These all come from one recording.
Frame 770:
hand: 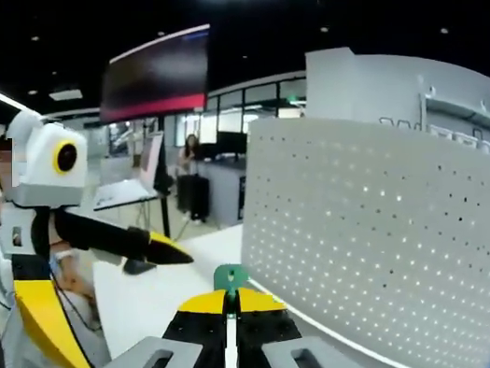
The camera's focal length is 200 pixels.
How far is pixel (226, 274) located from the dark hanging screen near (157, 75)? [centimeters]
74.9
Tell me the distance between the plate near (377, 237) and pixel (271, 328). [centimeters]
24.3
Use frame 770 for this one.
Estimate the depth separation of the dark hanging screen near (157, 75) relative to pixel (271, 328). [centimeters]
55.0
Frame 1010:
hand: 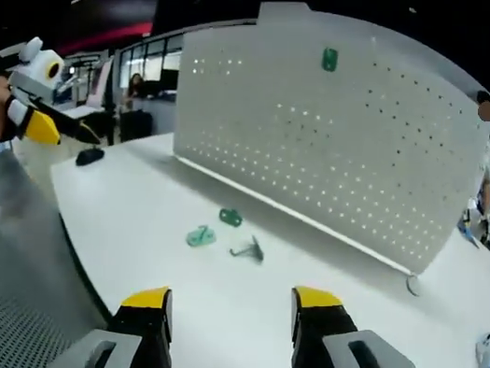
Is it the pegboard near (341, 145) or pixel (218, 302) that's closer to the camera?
pixel (218, 302)
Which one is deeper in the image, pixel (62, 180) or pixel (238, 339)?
pixel (62, 180)
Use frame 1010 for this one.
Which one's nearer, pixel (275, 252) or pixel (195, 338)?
pixel (195, 338)
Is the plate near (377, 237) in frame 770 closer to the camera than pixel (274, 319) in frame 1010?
no
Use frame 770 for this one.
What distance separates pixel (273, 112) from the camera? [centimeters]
413.3
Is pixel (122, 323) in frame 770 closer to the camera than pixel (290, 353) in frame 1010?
no
